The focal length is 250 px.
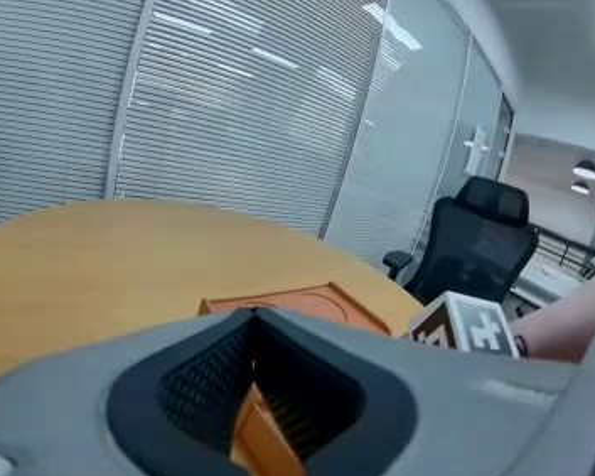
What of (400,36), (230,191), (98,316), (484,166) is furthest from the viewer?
(484,166)

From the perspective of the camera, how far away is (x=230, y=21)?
0.705m

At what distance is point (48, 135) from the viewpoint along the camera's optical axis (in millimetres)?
559

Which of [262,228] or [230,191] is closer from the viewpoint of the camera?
[262,228]

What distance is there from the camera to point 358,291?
2.137 feet

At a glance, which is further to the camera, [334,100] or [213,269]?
[334,100]

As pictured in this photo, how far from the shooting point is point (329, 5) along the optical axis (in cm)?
87.5

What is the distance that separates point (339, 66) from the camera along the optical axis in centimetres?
105.2

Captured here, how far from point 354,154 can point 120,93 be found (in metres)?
1.156

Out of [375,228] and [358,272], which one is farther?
[375,228]

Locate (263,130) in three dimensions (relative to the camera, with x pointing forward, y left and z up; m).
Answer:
(0.997, 0.137, 0.450)

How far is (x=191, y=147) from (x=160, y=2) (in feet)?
1.813

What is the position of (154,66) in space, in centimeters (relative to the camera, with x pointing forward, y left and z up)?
(65.2, 48.5, 57.5)

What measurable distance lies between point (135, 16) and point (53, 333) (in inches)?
36.99

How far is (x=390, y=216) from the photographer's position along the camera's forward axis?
179.3 centimetres

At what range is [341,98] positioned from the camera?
1141 millimetres

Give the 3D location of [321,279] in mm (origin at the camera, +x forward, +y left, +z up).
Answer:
(649, -59, -103)

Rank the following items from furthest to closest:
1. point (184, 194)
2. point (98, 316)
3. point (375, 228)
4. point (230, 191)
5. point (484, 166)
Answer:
1. point (484, 166)
2. point (375, 228)
3. point (230, 191)
4. point (184, 194)
5. point (98, 316)

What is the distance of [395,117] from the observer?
1.410 meters

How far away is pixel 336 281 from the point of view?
66.9 cm

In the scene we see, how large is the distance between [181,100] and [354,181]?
3.348ft

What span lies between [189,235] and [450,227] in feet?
3.982

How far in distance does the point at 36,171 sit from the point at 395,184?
1.910 m
